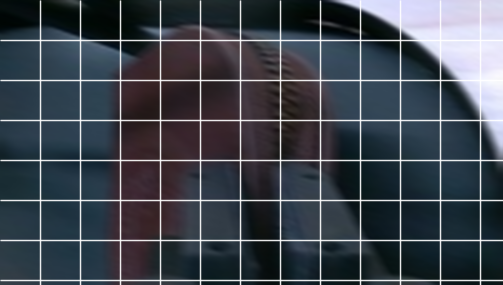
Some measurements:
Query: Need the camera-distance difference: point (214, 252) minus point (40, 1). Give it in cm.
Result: -11 cm
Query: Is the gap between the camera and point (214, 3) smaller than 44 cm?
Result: yes
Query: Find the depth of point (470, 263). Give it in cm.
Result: 17 cm
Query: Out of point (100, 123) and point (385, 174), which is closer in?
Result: point (385, 174)
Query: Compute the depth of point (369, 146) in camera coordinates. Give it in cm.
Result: 19 cm
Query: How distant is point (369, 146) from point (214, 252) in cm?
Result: 12 cm
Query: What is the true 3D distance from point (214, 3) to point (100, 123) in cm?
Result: 7 cm
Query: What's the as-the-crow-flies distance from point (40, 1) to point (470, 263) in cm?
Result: 16 cm
